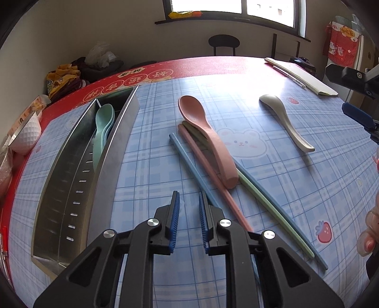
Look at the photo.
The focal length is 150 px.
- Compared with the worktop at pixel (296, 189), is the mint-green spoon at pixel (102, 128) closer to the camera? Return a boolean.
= false
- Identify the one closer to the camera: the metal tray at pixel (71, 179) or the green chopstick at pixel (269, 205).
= green chopstick
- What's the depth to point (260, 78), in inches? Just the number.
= 11.5
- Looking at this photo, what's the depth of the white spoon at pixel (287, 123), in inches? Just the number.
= 6.9
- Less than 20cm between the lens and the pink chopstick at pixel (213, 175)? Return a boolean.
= true
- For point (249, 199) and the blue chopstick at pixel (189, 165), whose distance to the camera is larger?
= blue chopstick at pixel (189, 165)
